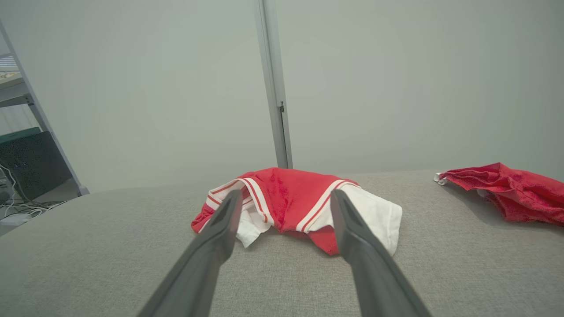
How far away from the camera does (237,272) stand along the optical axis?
0.245 meters

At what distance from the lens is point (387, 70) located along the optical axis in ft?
2.021

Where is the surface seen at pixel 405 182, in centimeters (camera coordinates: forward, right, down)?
(40.8, 23.1, 1.1)

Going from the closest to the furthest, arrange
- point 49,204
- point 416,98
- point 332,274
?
point 332,274
point 416,98
point 49,204

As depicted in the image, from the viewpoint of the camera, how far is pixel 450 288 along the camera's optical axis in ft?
0.661

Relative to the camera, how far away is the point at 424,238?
0.860 ft

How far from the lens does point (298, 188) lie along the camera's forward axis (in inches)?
12.37

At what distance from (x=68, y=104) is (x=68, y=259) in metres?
0.838

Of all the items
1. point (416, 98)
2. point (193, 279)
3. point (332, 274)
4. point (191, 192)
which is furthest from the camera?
point (416, 98)

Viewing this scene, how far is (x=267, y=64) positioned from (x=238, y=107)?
17.2 cm

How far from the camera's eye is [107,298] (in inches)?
9.36

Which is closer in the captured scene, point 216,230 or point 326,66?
point 216,230

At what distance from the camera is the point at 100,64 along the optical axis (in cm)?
74.3

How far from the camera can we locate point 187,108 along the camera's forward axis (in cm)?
77.5

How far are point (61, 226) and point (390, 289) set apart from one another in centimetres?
58.2

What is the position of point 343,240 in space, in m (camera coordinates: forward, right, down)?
(0.084, 0.023, 0.025)

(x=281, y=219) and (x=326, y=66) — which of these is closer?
(x=281, y=219)

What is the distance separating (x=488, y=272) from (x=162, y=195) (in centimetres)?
54.4

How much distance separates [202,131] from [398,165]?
27.64 inches

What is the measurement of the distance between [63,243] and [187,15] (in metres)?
0.682

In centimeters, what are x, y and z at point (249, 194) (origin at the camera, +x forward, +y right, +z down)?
(32.3, -5.0, 2.7)

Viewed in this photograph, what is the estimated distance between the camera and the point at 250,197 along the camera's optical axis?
320mm
